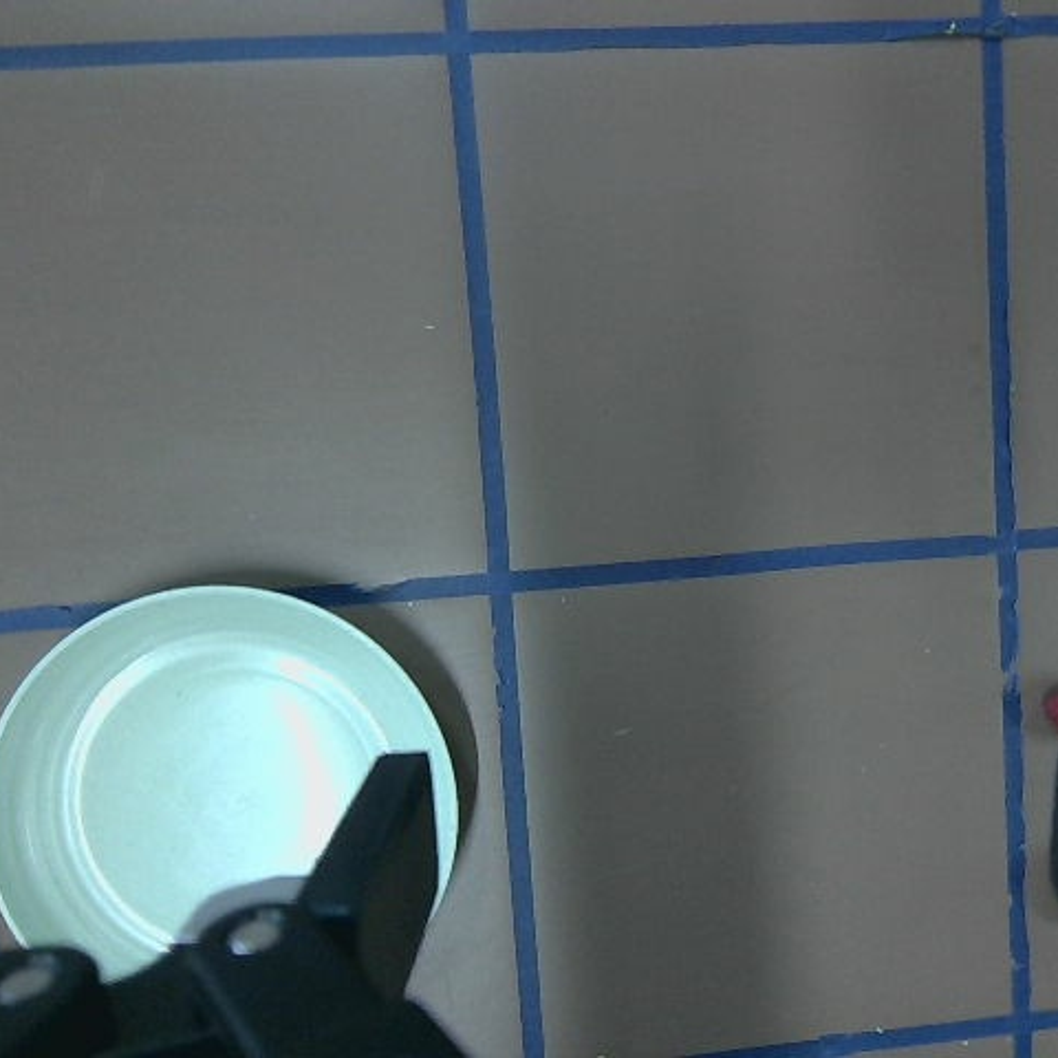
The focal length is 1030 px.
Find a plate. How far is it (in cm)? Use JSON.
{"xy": [181, 754], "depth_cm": 45.4}
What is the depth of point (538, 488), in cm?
46.8
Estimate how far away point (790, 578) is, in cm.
48.1
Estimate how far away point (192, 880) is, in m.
0.458
